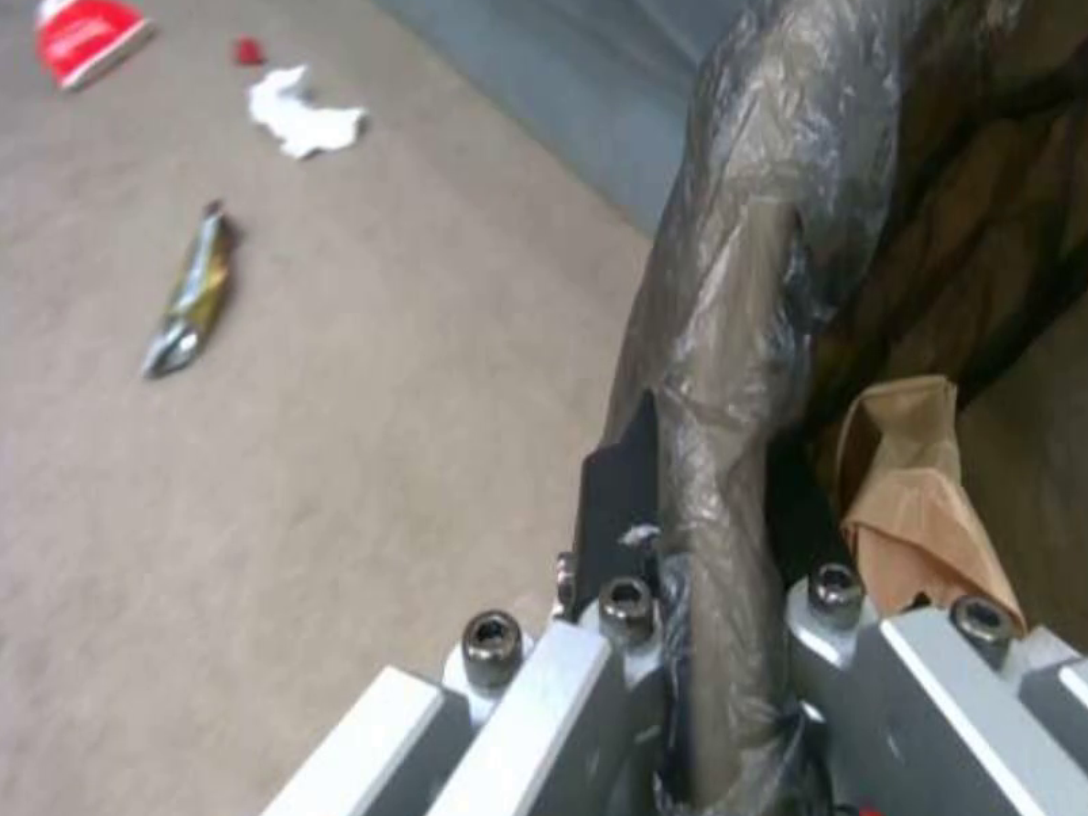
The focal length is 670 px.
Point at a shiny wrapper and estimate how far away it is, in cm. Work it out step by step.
Position in the image: (195, 293)
Opposite edges: (167, 372), (229, 219)
Apparent size = sqrt((229 - 167)^2 + (372 - 219)^2) = 165 px
Actual size ≈ 18.7 cm
Depth = focal length * actual size / apparent size = 670 * 18.7 / 165 = 75.9 cm
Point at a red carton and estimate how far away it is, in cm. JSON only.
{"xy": [84, 33], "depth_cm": 104.5}
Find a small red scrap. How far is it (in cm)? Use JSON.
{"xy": [249, 50], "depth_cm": 106.9}
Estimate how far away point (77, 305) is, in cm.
77.5
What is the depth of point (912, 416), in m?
0.249
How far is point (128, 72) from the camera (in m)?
1.060
